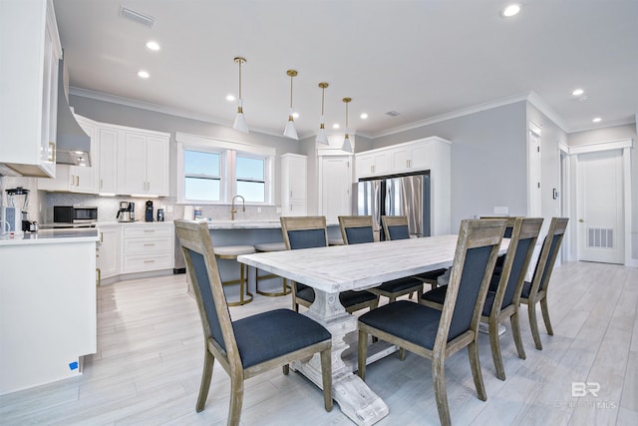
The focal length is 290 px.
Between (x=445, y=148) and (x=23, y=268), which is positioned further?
(x=445, y=148)

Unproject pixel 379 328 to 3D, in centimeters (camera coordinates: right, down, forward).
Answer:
(31, 59, 149)

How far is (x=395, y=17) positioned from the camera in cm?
253

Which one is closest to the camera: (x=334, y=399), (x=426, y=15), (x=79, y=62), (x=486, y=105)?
(x=334, y=399)

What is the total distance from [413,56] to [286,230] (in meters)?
2.38

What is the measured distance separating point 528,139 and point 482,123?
0.68 metres

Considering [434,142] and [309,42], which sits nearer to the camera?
[309,42]

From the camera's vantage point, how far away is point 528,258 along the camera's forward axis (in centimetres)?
189

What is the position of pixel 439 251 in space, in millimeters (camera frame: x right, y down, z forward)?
(825, 267, 2020)

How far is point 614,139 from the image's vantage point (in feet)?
17.4

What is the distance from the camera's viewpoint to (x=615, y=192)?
5.40 metres

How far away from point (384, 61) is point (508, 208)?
2703mm

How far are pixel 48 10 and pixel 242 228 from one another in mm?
2276

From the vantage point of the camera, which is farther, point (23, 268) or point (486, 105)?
point (486, 105)

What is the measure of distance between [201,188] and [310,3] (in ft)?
12.4

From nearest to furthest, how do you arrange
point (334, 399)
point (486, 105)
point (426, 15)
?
point (334, 399) < point (426, 15) < point (486, 105)

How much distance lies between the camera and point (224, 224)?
3055 millimetres

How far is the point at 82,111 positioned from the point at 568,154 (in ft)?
27.3

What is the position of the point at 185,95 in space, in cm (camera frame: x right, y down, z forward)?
(-192, -170, 425)

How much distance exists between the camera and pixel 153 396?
1557mm

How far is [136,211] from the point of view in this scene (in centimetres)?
457

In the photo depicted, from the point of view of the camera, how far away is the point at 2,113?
1.55m

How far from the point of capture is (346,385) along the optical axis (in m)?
1.48
